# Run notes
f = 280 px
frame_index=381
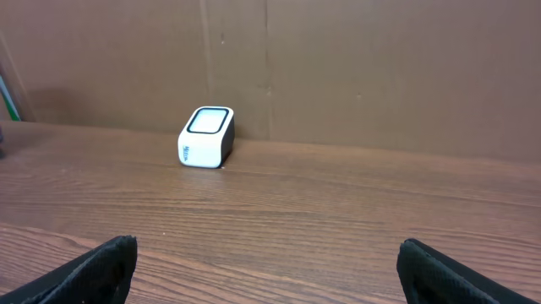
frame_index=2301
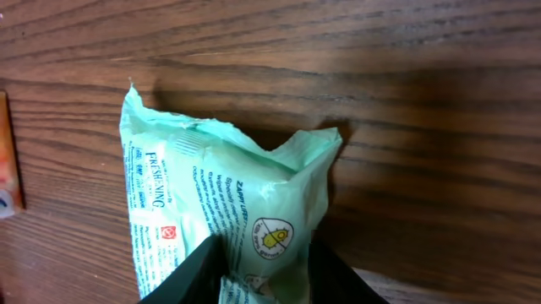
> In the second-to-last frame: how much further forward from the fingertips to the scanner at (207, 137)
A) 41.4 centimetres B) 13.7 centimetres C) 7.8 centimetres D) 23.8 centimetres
A)
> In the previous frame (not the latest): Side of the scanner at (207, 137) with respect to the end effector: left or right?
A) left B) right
A)
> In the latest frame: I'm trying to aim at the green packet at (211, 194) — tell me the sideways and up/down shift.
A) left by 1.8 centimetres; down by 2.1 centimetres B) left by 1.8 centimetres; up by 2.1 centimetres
B)
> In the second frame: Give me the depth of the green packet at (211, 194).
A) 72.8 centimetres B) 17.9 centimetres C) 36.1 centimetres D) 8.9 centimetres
D)
